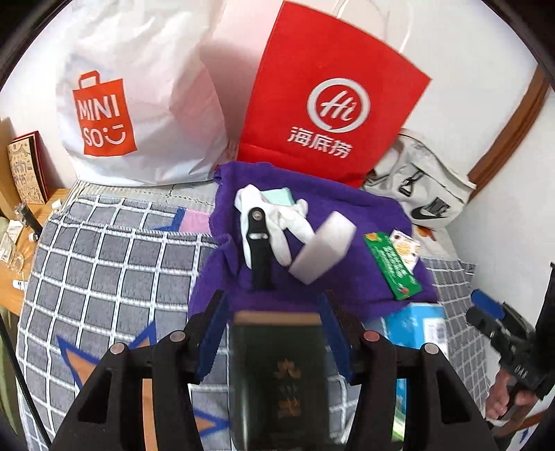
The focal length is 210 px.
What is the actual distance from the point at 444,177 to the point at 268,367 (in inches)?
18.79

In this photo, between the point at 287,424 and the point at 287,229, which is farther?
the point at 287,229

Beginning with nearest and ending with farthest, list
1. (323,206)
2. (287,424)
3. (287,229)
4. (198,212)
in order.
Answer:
(287,424) → (198,212) → (287,229) → (323,206)

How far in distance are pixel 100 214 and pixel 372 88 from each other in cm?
39.2

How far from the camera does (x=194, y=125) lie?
0.203 m

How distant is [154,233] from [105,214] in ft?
0.263

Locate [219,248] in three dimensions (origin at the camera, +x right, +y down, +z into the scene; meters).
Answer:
(-0.053, 0.007, 0.204)

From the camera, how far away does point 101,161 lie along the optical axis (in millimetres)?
182

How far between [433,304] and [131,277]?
1.284 ft

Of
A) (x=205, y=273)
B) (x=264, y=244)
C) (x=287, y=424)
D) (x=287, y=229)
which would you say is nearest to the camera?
(x=287, y=424)

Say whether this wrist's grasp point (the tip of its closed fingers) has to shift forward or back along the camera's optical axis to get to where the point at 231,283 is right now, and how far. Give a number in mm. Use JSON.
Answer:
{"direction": "forward", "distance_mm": 80}

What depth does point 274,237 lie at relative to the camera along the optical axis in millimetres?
245

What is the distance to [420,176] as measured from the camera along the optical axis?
13.07 inches

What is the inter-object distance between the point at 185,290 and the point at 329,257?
0.150m

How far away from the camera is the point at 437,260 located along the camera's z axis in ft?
1.299

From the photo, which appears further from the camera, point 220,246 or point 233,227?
point 233,227

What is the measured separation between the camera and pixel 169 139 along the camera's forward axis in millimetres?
189

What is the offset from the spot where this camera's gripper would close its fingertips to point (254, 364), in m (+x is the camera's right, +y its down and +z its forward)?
(-0.015, 0.057, 0.009)

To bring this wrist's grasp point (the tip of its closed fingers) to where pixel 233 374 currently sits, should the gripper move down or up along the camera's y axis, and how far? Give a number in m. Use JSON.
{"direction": "down", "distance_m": 0.066}

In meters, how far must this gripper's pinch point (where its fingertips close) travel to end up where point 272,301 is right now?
0.099

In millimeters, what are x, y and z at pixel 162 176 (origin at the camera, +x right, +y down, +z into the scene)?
(-143, -82, 236)

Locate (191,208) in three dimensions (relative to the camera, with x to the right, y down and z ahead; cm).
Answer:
(-10.9, -4.3, 26.5)

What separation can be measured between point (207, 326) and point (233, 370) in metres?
0.083

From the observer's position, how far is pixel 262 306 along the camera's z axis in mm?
214

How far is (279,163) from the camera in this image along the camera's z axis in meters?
0.320

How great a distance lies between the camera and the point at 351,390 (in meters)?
0.198

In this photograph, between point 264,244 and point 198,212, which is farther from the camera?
point 198,212
